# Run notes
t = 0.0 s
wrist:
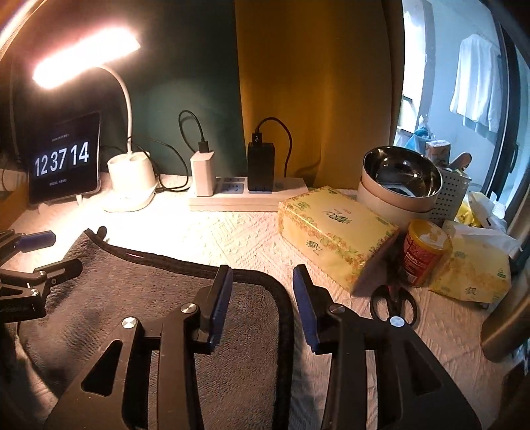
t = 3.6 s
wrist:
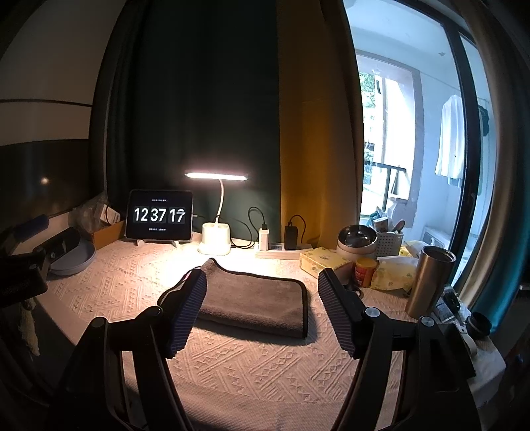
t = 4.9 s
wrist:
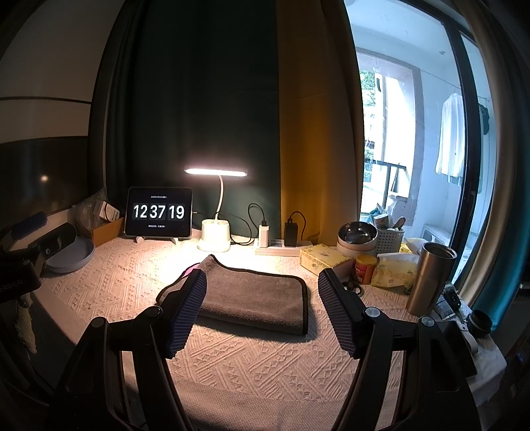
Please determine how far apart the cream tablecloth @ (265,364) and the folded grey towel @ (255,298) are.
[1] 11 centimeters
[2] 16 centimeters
[2] 16 centimeters
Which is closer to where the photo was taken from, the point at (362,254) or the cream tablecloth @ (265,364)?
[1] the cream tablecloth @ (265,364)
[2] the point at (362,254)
[1] the cream tablecloth @ (265,364)
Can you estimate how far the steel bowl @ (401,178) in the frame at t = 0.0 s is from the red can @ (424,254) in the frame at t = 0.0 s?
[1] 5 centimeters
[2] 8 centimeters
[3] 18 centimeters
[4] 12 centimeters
[4] 12 centimeters
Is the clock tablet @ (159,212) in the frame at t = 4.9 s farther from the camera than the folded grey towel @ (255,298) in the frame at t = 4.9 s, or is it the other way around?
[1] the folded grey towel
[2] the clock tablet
[2] the clock tablet
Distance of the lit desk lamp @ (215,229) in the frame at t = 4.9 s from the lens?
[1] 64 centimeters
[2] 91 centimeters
[1] 64 centimeters
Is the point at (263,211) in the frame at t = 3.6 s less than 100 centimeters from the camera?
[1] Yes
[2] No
[1] Yes
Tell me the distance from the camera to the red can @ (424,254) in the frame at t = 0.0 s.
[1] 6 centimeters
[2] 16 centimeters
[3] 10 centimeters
[2] 16 centimeters
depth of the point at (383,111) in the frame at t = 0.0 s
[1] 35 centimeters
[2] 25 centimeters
[2] 25 centimeters
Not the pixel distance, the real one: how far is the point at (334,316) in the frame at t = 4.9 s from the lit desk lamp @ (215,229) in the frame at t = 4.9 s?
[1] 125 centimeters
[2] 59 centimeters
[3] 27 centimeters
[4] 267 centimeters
[2] 59 centimeters
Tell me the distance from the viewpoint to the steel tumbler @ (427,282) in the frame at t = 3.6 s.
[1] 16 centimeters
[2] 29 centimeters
[2] 29 centimeters
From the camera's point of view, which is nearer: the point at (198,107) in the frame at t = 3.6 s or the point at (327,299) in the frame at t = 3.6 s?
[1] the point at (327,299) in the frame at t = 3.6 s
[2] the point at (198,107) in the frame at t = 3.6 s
[1] the point at (327,299) in the frame at t = 3.6 s
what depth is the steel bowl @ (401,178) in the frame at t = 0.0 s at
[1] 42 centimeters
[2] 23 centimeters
[2] 23 centimeters
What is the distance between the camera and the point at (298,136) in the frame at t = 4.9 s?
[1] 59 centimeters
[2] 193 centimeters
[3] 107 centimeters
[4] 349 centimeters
[1] 59 centimeters
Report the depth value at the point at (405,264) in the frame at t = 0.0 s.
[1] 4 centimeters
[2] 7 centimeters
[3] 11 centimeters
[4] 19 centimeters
[4] 19 centimeters
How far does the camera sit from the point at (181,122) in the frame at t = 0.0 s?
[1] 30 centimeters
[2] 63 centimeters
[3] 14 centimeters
[1] 30 centimeters
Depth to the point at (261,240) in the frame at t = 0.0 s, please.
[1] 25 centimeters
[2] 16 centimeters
[1] 25 centimeters
